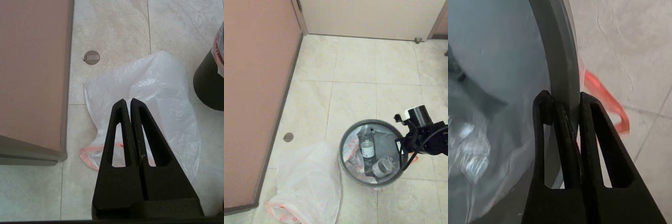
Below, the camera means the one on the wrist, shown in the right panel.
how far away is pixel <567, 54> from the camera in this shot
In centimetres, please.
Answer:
12.4 cm
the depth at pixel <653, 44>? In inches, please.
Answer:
16.9 in
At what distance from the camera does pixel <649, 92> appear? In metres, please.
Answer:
0.465 m
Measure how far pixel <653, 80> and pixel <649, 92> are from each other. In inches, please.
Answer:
0.8 in
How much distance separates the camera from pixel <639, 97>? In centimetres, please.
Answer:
46.7 cm
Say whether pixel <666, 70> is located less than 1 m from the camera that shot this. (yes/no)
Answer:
yes
